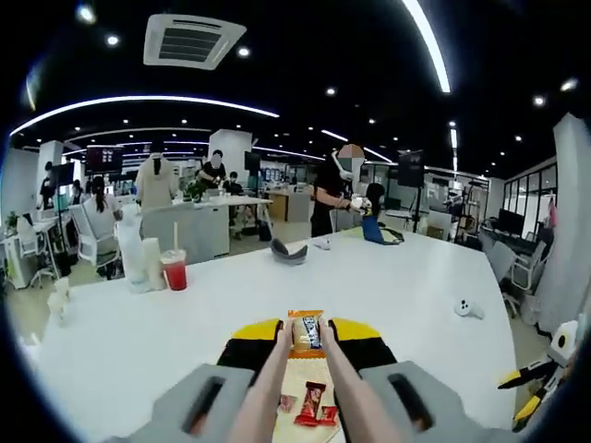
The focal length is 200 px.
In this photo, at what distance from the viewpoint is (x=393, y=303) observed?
57.1 centimetres

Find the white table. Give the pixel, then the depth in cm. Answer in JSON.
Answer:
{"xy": [397, 277], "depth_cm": 75.7}

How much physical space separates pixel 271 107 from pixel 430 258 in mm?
4278

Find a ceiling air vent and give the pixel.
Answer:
(189, 39)

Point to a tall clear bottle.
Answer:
(135, 261)

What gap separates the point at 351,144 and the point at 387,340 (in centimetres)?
151.9

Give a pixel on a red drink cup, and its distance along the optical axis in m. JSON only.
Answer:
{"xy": [174, 273], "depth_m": 0.519}

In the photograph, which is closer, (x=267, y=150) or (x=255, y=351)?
(x=255, y=351)

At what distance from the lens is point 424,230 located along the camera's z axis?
4441mm

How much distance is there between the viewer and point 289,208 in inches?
183.80

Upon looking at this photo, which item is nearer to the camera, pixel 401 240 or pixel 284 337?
pixel 284 337

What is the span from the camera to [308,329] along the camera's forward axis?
109 mm

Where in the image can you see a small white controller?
[469, 309]

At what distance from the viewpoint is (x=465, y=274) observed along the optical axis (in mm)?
745

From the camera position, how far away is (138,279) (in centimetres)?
46.0

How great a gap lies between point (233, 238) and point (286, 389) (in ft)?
11.49

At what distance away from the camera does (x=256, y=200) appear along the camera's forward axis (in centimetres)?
319.8

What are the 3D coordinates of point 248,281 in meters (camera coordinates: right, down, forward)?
(-0.190, 0.192, 0.669)

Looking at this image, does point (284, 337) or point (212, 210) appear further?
point (212, 210)

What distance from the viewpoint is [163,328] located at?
1.194ft

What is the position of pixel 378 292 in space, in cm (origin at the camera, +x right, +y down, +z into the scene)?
(27.8, 23.0, 64.2)

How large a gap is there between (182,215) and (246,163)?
8.179 feet
